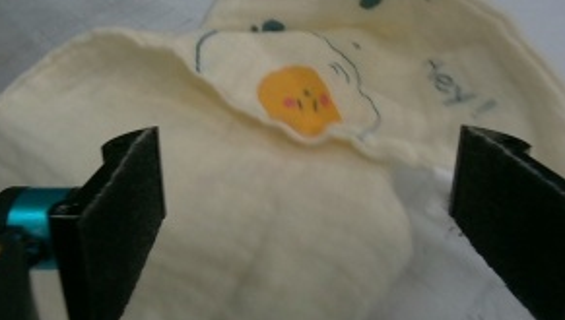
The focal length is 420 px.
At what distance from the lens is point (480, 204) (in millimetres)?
88

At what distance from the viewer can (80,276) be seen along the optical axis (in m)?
0.066

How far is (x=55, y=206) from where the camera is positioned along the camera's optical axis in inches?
2.66

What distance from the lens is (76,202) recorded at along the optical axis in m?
0.068

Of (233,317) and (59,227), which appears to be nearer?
(59,227)

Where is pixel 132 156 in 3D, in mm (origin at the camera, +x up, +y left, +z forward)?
(1, 29, 80)

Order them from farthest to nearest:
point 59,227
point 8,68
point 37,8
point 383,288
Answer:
point 37,8
point 8,68
point 383,288
point 59,227

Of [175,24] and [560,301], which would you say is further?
[175,24]

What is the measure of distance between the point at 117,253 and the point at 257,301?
0.069 meters

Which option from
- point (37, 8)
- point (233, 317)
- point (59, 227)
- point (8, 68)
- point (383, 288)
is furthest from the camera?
point (37, 8)

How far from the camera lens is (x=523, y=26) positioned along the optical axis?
23.8cm

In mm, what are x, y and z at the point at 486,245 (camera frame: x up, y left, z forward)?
(-17, -41, 87)

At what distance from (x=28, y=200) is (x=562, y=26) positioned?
271 mm

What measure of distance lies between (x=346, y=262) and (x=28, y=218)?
0.342ft

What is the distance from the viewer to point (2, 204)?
7.1cm

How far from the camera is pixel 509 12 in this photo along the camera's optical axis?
0.246 meters

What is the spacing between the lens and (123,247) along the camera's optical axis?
75 millimetres

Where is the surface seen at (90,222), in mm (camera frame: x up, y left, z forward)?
(-10, 31, 67)

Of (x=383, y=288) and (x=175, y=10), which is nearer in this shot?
(x=383, y=288)

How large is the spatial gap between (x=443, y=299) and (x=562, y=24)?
0.182 metres

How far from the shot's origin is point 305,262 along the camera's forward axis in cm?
13.7

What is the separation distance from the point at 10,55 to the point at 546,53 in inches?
12.26

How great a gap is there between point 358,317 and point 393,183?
0.058m
